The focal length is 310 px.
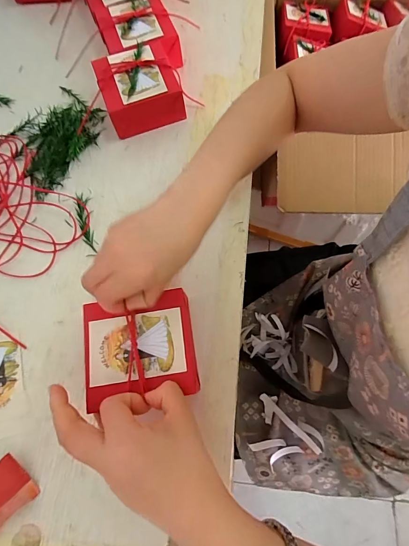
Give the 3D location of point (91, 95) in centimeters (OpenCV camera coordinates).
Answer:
(-16.8, -26.9, 46.5)

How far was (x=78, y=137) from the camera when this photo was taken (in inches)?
17.04

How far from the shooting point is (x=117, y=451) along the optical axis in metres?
0.242

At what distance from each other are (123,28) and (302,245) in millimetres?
828

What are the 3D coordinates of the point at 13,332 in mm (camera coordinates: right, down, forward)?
(-216, 65, 378)

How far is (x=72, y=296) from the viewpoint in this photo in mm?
382

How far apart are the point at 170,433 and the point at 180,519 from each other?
0.177ft

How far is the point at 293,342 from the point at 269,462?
0.183 metres

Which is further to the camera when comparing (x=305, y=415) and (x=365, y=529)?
(x=365, y=529)

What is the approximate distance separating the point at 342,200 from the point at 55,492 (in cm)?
55.3

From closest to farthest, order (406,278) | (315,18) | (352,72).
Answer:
(406,278), (352,72), (315,18)

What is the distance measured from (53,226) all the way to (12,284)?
84mm

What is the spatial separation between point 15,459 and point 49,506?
5.6 cm

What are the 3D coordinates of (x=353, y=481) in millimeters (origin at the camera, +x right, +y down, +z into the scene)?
(233, 320, 498)

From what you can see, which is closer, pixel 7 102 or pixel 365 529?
pixel 7 102

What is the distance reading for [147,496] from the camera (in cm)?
23.7

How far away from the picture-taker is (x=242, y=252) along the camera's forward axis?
1.252ft

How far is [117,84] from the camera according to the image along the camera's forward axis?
407mm

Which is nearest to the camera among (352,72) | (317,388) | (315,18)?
(352,72)

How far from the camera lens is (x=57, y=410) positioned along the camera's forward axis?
0.866 ft

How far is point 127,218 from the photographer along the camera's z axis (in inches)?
10.77

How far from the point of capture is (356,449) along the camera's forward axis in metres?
0.479
